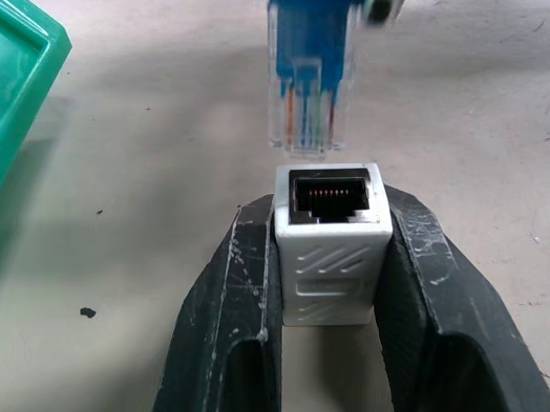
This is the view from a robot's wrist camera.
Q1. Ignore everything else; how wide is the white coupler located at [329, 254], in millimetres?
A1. 20 millimetres.

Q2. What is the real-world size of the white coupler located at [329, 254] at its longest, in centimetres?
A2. 3.4 centimetres.

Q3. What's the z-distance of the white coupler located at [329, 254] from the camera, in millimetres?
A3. 76 millimetres.

